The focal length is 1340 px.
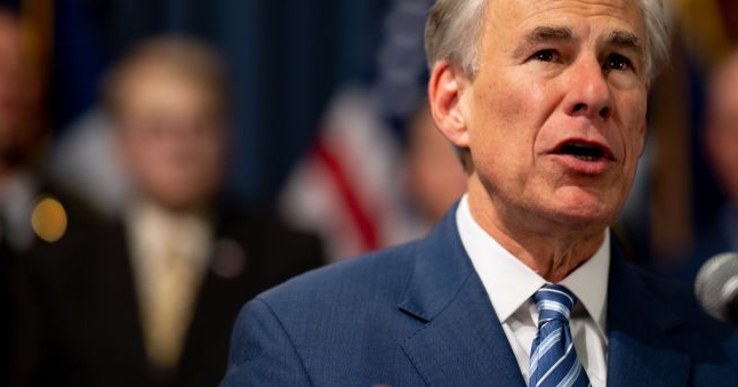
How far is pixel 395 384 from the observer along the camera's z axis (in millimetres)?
2250

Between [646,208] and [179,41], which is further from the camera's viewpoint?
[646,208]

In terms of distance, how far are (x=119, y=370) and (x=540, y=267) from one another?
185cm

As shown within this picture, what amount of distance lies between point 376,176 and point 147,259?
5.34 ft

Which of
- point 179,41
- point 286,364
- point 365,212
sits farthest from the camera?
point 365,212

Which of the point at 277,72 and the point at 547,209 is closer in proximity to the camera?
the point at 547,209

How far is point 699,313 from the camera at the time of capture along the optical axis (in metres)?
2.57

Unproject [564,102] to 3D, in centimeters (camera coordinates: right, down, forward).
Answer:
(34, -16, 232)

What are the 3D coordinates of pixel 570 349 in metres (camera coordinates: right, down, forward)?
(0.35, 0.27, 2.30)

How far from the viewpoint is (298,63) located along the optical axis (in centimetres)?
559

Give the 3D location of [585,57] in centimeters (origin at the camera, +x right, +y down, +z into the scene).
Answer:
(38, -24, 236)

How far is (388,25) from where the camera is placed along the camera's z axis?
18.1 ft

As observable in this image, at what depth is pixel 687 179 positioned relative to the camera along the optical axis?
5872mm

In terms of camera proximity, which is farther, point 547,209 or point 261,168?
point 261,168

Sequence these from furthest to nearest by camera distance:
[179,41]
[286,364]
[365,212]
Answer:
[365,212]
[179,41]
[286,364]

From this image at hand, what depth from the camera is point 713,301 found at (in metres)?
2.05

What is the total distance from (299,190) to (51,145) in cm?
101

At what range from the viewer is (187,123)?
170 inches

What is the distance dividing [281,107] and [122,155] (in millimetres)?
1131

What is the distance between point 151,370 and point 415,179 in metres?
1.41

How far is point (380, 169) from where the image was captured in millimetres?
5629

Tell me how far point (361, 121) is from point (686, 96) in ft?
4.90

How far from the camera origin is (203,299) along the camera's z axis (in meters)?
4.09
